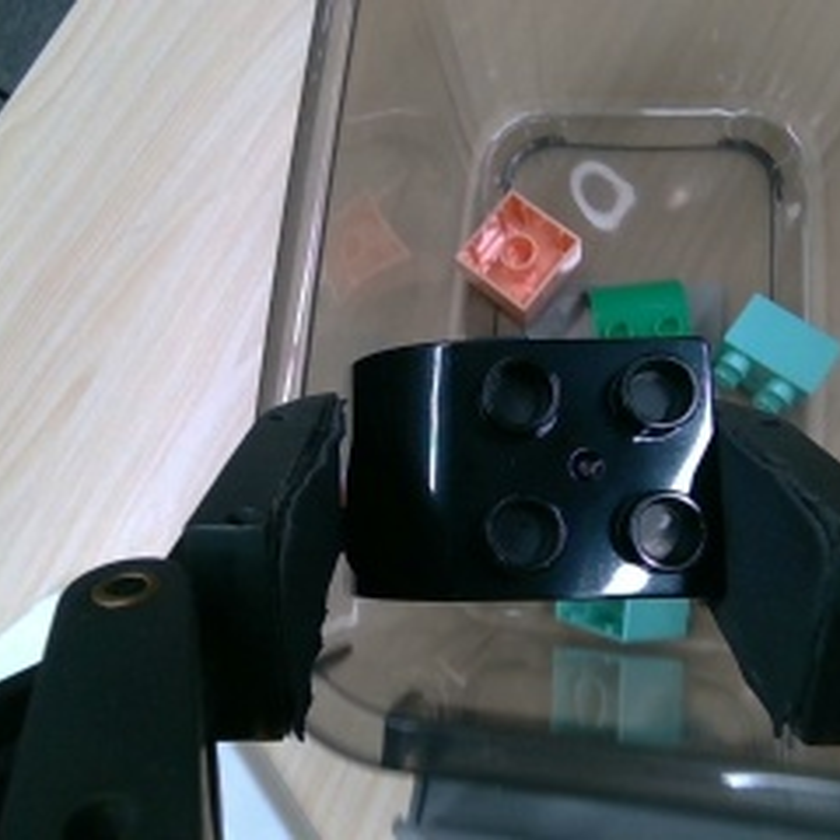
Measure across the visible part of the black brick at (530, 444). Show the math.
Physical size ~ 3.2 cm
Endpoints: (529, 340), (533, 599)
Size in the image = sqrt((533 - 529)**2 + (599 - 340)**2) = 259 px
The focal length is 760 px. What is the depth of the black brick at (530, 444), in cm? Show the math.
Depth = focal length * physical size / size in the image = 760 * 3.2 / 259 = 9.4 cm
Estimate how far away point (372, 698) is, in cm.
14.8
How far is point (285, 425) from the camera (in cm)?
9.5
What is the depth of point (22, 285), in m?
0.326
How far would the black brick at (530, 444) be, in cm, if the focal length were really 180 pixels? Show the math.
Depth = focal length * physical size / size in the image = 180 * 3.2 / 259 = 2.2 cm
